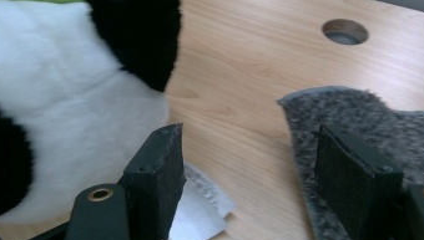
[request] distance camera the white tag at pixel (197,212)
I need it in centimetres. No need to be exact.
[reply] approximately 17 cm
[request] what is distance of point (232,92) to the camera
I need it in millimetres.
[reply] approximately 241 mm
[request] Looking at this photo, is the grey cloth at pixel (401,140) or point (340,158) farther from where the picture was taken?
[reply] the grey cloth at pixel (401,140)
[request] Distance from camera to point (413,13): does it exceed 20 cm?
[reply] yes
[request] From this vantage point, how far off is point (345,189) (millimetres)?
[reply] approximately 76 mm
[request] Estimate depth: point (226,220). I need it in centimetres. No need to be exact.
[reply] approximately 17 cm
